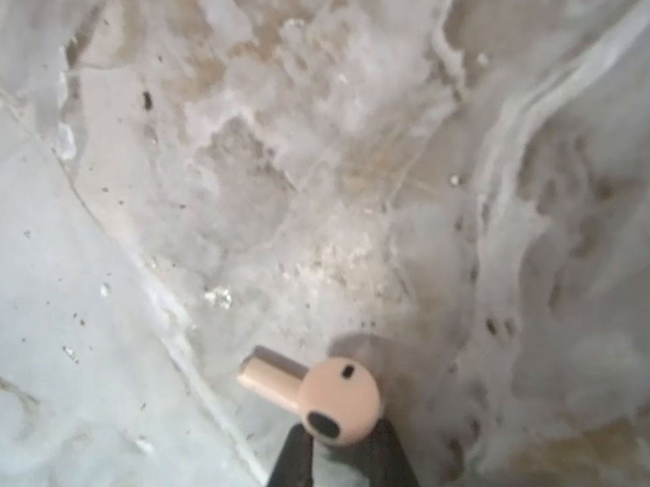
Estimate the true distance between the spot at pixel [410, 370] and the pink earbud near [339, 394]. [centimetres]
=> Going straight from the spot at pixel [410, 370] to the pink earbud near [339, 394] covers 1.5 centimetres.
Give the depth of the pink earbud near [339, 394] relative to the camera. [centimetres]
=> The camera is separated from the pink earbud near [339, 394] by 9.5 centimetres.
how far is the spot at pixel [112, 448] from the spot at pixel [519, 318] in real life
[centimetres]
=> The straight-line distance between the spot at pixel [519, 318] and the spot at pixel [112, 448] is 11.7 centimetres.
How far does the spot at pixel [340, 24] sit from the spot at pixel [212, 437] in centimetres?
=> The 3D distance between the spot at pixel [212, 437] and the spot at pixel [340, 24] comes to 9.7 centimetres.
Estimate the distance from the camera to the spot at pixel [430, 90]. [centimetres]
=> The spot at pixel [430, 90] has a depth from the camera of 7.5 centimetres.
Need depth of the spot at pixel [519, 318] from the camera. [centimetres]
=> From where the picture was taken, the spot at pixel [519, 318] is about 8.2 centimetres away.
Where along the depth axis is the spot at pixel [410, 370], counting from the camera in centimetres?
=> The spot at pixel [410, 370] lies at roughly 9.3 centimetres from the camera.
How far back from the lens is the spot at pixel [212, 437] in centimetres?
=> From the lens, the spot at pixel [212, 437] is about 12.1 centimetres away.
